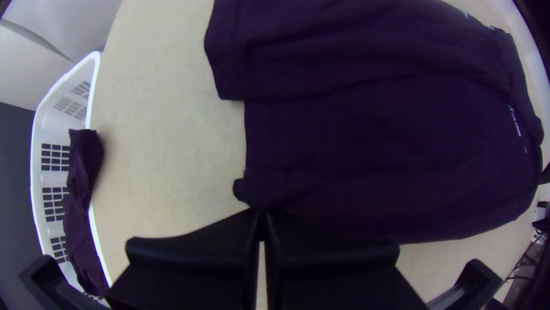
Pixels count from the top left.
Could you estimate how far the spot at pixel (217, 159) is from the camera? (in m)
Close to 0.162 m.
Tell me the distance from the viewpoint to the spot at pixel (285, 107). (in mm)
Close to 149 mm.
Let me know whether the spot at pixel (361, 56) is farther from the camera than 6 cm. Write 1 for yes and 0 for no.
1
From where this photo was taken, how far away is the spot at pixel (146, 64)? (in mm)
I'd estimate 183 mm.
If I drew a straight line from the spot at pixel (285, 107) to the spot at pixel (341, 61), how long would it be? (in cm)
Straight line: 5.9 cm.
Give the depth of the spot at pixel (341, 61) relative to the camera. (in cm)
The camera is 13.1 cm from the spot at pixel (341, 61).
